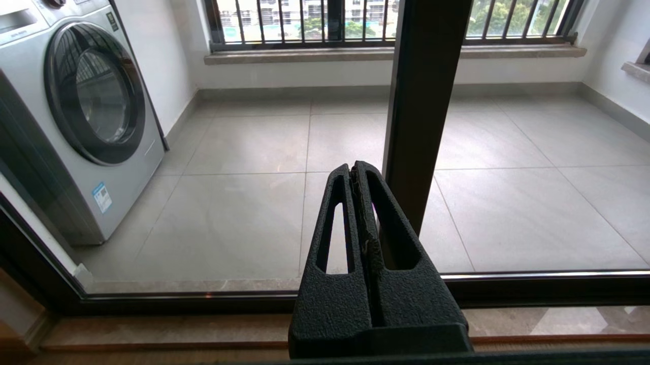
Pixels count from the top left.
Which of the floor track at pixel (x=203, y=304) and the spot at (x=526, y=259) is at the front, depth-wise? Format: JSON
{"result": "floor track at pixel (x=203, y=304)"}
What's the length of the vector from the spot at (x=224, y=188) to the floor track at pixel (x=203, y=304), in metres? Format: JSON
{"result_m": 0.65}
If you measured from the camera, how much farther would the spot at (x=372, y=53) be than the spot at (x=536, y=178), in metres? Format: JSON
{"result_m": 0.56}
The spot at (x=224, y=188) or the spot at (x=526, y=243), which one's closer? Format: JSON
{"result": "spot at (x=526, y=243)"}
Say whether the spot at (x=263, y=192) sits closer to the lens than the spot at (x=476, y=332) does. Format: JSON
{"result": false}
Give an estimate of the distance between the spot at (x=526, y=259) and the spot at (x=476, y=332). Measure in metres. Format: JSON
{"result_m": 0.45}
